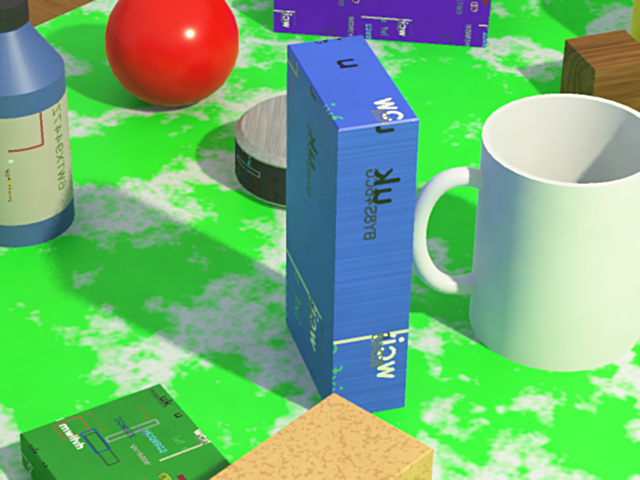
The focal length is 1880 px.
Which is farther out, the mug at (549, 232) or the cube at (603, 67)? the cube
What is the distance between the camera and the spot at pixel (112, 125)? around 116 cm
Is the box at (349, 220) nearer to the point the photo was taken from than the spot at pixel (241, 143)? yes
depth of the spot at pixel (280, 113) around 111 cm
